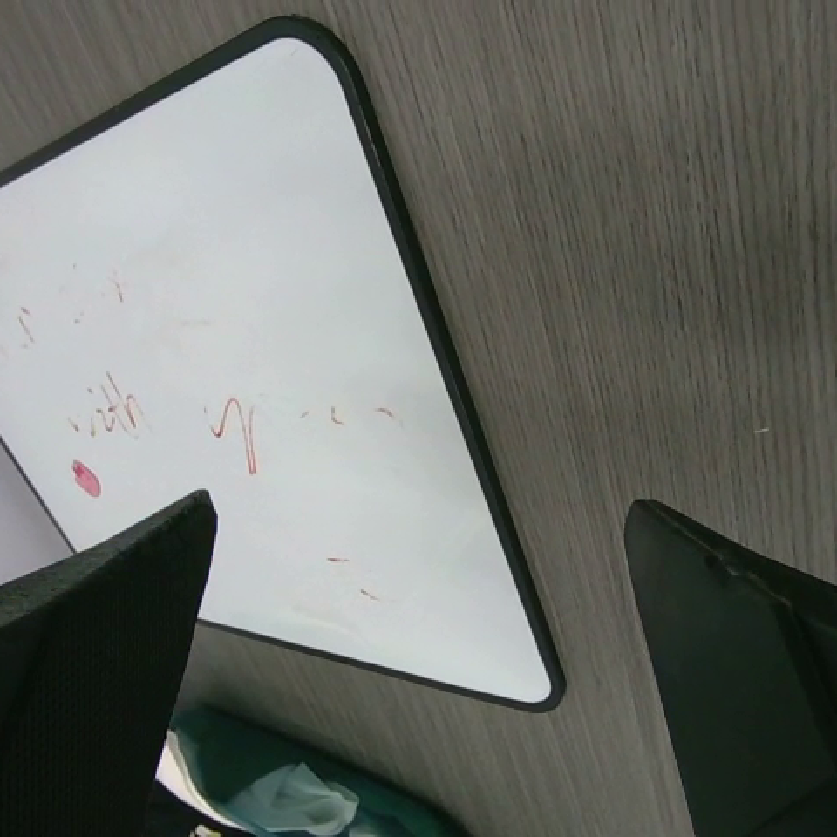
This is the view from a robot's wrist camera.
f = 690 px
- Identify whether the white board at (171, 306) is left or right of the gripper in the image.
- Left, judging by the image.
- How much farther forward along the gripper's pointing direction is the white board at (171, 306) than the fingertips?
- Something like 0.155m.
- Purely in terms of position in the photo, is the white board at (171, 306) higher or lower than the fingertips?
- In the photo, the white board at (171, 306) appears higher than the fingertips.
